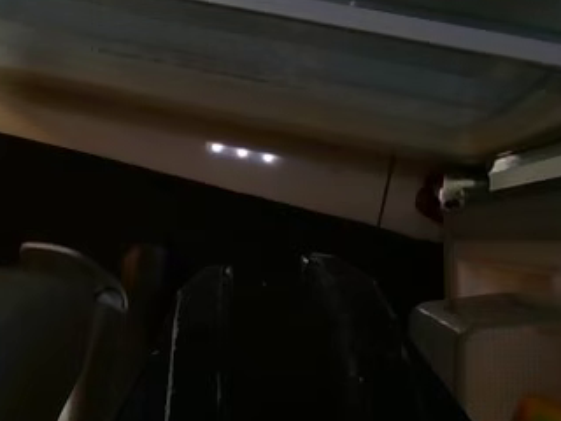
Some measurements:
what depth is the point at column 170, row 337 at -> It's 7.6 centimeters away.
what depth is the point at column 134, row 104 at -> It's 78.8 centimeters away.
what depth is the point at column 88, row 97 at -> It's 79.0 centimeters away.
